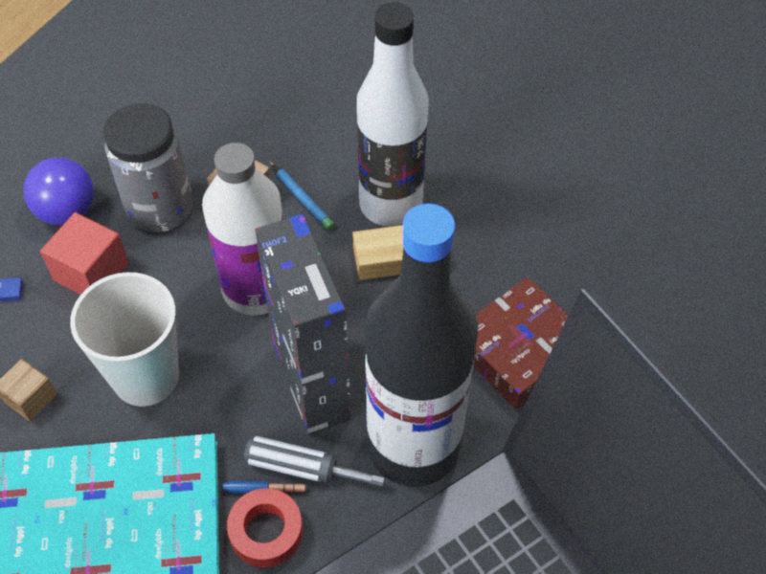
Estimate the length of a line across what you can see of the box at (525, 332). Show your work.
Actual span ~ 8.9 cm
Opposite edges: (483, 376), (555, 303)
Span in pixels = sqrt((555 - 483)**2 + (376 - 303)**2) = 103 px
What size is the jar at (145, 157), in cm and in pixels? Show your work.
Actual span ~ 12.1 cm
Opposite edges: (130, 104), (166, 229)
Span in pixels = sqrt((166 - 130)**2 + (229 - 104)**2) = 130 px
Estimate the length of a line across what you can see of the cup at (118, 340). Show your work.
Actual span ~ 7.5 cm
Opposite edges: (78, 343), (176, 336)
Span in pixels = sqrt((176 - 78)**2 + (343 - 336)**2) = 98 px
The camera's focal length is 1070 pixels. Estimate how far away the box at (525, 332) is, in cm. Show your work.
Distance from the camera = focal length * actual span / span in pixels = 1070 * 8.9 / 103 = 92.5 cm
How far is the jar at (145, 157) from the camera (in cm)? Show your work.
Distance from the camera = focal length * actual span / span in pixels = 1070 * 12.1 / 130 = 99.6 cm
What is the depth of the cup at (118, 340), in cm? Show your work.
Distance from the camera = focal length * actual span / span in pixels = 1070 * 7.5 / 98 = 81.9 cm
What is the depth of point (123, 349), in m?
0.906
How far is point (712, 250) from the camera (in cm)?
98.3
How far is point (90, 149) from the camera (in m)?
1.046
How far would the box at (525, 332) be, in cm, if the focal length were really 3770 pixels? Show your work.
Distance from the camera = focal length * actual span / span in pixels = 3770 * 8.9 / 103 = 325.8 cm
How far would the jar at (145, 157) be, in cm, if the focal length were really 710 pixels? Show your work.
Distance from the camera = focal length * actual span / span in pixels = 710 * 12.1 / 130 = 66.1 cm
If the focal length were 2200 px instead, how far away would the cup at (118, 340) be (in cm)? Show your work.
Distance from the camera = focal length * actual span / span in pixels = 2200 * 7.5 / 98 = 168.4 cm
